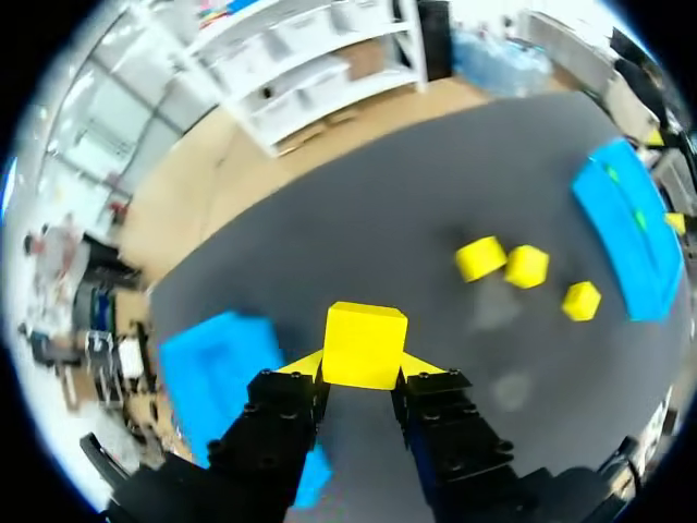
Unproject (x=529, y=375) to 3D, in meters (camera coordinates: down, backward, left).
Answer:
(0.117, -0.175, -0.183)

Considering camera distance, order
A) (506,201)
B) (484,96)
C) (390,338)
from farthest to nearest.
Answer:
(484,96) → (506,201) → (390,338)

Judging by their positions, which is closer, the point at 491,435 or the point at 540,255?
the point at 491,435

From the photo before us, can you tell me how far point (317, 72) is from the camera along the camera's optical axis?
2.948 feet

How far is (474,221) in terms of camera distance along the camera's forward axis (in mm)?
228

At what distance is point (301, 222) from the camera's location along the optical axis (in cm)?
27.4

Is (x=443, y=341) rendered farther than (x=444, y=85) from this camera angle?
No

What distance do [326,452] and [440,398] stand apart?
0.713ft

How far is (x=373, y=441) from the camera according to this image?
0.196 m

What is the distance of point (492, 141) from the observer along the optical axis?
0.244 meters

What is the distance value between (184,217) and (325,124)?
1268 millimetres

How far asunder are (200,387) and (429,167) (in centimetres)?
43.9

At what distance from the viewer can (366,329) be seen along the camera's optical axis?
0.322 ft

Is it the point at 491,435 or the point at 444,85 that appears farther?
the point at 444,85

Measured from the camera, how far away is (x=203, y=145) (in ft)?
5.322

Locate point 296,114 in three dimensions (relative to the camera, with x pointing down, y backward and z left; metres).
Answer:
(-0.898, -1.109, 0.369)

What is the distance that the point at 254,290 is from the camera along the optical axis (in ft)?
0.878

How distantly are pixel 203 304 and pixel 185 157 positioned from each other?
238.3 cm

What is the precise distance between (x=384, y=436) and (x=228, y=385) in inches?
8.65

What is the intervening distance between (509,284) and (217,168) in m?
1.948

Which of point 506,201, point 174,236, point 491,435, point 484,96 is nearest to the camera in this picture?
point 491,435

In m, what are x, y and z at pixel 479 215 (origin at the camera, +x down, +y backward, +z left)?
(-0.058, -0.228, -0.135)

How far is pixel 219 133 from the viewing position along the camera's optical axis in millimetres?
1599
